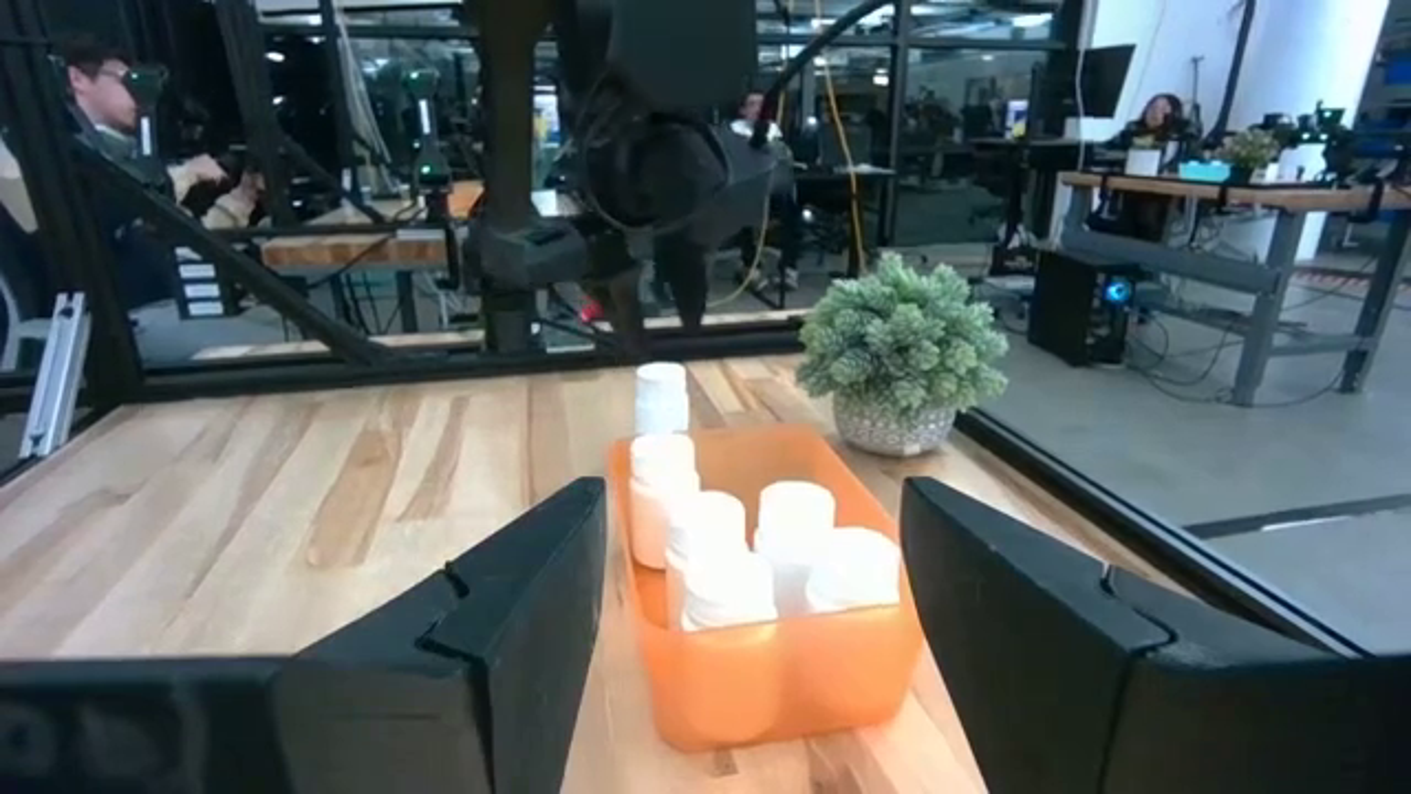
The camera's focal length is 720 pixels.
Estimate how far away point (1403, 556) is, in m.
2.007
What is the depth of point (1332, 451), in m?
2.621
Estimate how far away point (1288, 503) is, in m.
2.272
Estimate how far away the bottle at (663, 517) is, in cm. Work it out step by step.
Physical span ≈ 7.7 cm
Edges: (662, 568), (666, 436)
Span in the image = √((666 - 662)² + (568 - 436)²) = 132 px
Depth = focal length × physical span / span in the image = 720 × 7.7 / 132 = 42.0 cm
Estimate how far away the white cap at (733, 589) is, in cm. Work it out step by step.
Physical span ≈ 3.7 cm
Edges: (686, 593), (772, 586)
Span in the image = √((772 - 686)² + (593 - 586)²) = 86 px
Depth = focal length × physical span / span in the image = 720 × 3.7 / 86 = 31.0 cm
